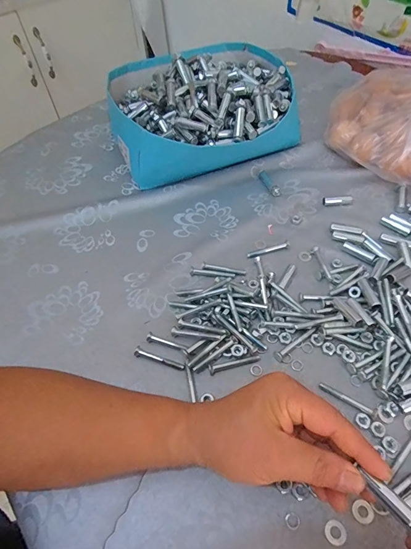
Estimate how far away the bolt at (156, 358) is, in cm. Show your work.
Edge pixels: (134, 351), (184, 370)
Physical size: about 5.6 cm
Size in pixels = sqrt((184 - 134)^2 + (370 - 351)^2) = 53 px
Focal length: about 350 px
Depth = focal length * physical size / size in pixels = 350 * 5.6 / 53 = 37.0 cm
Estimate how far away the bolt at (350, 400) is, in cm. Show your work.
Edge pixels: (319, 384), (375, 416)
Physical size: about 6.2 cm
Size in pixels = sqrt((375 - 319)^2 + (416 - 384)^2) = 64 px
Depth = focal length * physical size / size in pixels = 350 * 6.2 / 64 = 33.9 cm
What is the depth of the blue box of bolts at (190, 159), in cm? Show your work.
Edge pixels: (111, 132), (293, 82)
Physical size: about 30.5 cm
Size in pixels = sqrt((293 - 111)^2 + (132 - 82)^2) = 189 px
Depth = focal length * physical size / size in pixels = 350 * 30.5 / 189 = 56.5 cm
